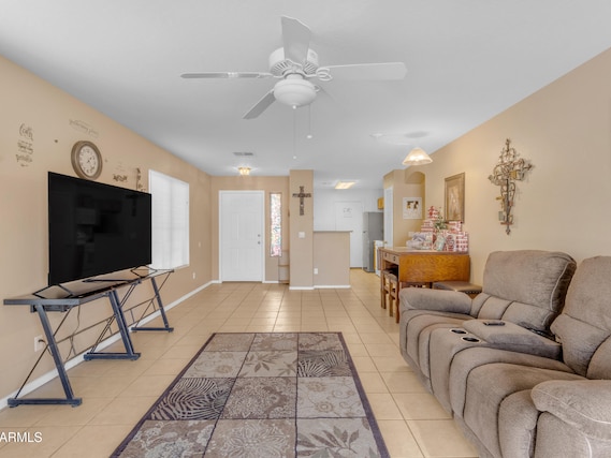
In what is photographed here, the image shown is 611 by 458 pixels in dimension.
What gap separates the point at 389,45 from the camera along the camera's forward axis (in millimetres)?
1974

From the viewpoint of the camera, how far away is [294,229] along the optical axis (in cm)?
621

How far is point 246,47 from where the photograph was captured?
6.59 ft

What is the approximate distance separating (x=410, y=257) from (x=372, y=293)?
2161 mm

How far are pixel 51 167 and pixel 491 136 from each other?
13.6ft

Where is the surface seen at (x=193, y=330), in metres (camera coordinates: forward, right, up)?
(3.73, -1.34, -1.23)

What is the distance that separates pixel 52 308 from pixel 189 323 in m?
1.93

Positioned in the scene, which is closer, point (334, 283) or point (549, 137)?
point (549, 137)

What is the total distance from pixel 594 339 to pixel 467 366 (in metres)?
0.66

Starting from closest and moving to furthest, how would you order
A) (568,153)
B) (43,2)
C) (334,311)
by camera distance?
(43,2)
(568,153)
(334,311)

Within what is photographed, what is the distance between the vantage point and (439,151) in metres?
4.50

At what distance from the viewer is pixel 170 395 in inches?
89.9

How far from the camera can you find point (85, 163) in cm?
289

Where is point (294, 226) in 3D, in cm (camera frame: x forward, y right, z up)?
(620, -21, 4)

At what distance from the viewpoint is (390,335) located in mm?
3499

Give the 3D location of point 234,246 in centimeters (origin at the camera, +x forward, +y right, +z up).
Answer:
(691, -158, -39)

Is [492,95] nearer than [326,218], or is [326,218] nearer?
[492,95]

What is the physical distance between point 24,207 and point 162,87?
1370mm

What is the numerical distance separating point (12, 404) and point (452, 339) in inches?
118

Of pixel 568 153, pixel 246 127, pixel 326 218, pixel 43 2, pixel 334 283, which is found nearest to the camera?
pixel 43 2

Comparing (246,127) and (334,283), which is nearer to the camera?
(246,127)

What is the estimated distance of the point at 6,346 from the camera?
2153mm

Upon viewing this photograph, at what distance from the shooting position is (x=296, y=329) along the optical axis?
12.2 ft
